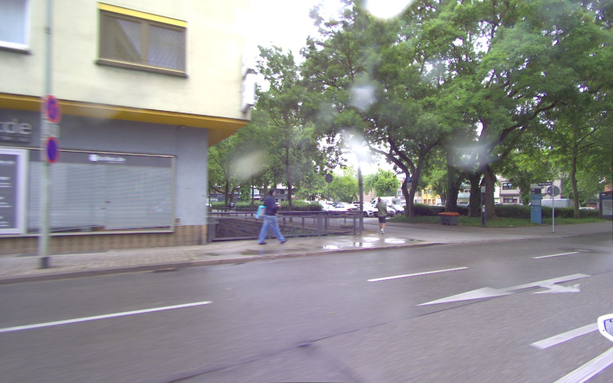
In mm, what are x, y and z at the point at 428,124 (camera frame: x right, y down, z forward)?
(5071, -2812, 13306)

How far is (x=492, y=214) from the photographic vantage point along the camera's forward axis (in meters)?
22.3

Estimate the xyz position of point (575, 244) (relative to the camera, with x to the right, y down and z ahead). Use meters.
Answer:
(9.76, 1.79, 11.50)

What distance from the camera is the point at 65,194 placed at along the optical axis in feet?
28.5

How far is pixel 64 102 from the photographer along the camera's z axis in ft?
26.1

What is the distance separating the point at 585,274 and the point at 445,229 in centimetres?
1148

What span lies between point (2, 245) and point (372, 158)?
34.0m

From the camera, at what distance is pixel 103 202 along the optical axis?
29.8ft

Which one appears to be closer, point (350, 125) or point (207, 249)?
point (207, 249)

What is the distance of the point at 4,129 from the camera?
8137 mm

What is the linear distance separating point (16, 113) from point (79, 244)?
3.68m

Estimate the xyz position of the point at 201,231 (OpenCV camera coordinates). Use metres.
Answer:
(-3.45, 1.18, 10.14)

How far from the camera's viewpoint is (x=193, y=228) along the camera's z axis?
33.0 ft

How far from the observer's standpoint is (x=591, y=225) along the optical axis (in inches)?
835

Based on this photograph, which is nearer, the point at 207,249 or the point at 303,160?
the point at 207,249

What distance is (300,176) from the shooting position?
49.8m

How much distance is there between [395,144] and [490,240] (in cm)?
1495

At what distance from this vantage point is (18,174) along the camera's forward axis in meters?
8.26

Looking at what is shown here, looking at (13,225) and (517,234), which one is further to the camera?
(517,234)

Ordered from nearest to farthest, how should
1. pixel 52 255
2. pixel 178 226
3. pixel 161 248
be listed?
pixel 52 255
pixel 161 248
pixel 178 226

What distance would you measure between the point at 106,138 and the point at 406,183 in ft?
68.7

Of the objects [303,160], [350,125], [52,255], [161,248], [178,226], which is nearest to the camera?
[52,255]

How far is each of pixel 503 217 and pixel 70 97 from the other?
2434 cm
